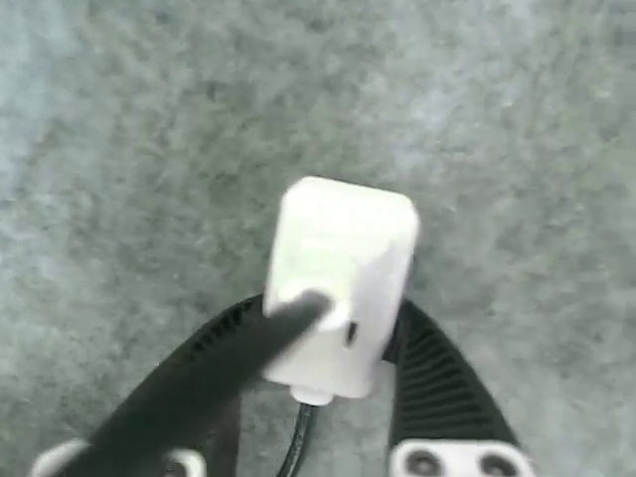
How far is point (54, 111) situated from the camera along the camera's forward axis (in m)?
0.124

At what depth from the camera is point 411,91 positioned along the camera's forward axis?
0.118 metres

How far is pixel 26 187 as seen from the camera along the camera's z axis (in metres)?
0.130

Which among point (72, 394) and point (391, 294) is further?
point (72, 394)

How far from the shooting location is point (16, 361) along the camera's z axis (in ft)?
0.474

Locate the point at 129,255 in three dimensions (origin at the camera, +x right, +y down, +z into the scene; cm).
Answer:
(-5.3, 0.6, 13.2)

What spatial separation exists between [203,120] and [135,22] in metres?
0.030

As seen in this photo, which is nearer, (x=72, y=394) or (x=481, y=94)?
(x=481, y=94)

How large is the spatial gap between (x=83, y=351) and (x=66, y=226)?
0.040 metres

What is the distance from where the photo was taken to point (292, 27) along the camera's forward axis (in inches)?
4.64

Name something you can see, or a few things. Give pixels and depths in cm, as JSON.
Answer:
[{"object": "white corded connector", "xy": [343, 249], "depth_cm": 10.3}]

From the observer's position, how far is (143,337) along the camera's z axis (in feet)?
0.456

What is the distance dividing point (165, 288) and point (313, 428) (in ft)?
0.215

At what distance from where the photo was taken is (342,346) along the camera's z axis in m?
0.110

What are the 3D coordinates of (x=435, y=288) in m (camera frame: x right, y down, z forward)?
(0.035, 0.016, 0.130)

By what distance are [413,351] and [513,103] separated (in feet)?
0.220

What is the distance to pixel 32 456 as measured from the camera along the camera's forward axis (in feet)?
0.512

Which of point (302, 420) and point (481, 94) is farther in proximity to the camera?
point (302, 420)
